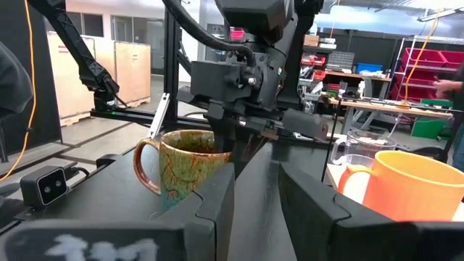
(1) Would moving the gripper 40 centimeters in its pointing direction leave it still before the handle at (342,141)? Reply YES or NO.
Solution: NO.
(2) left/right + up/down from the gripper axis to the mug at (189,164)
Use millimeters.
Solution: Left by 59 millimeters / down by 70 millimeters.
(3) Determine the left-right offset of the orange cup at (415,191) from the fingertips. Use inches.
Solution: Right by 6.9 inches.
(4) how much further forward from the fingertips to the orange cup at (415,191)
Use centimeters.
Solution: 10.4 centimeters.
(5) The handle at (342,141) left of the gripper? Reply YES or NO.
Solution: NO.
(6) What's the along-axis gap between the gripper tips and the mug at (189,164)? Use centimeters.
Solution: 13.2 centimeters.
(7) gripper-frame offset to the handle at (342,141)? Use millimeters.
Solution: Right by 164 millimeters / down by 92 millimeters / forward by 250 millimeters.
